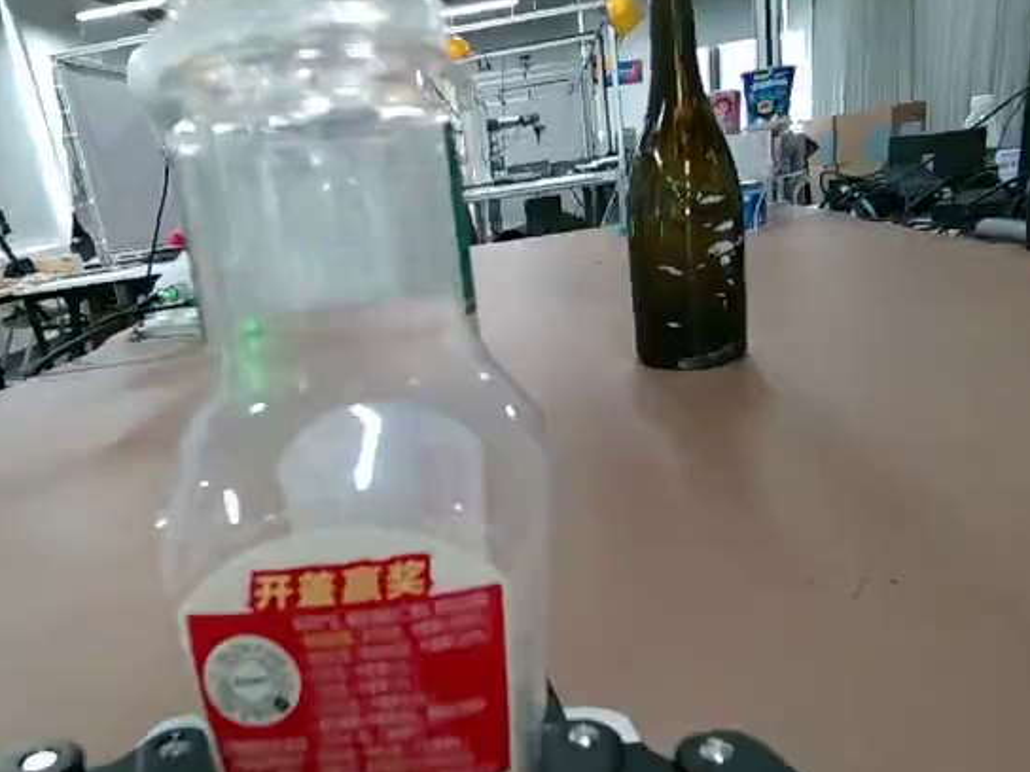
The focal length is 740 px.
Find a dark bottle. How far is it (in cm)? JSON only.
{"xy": [684, 209], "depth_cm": 52.7}
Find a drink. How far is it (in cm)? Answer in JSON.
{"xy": [356, 534], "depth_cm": 8.9}
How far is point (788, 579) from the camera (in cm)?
28.4
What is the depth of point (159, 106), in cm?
9.4
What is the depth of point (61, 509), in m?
0.468
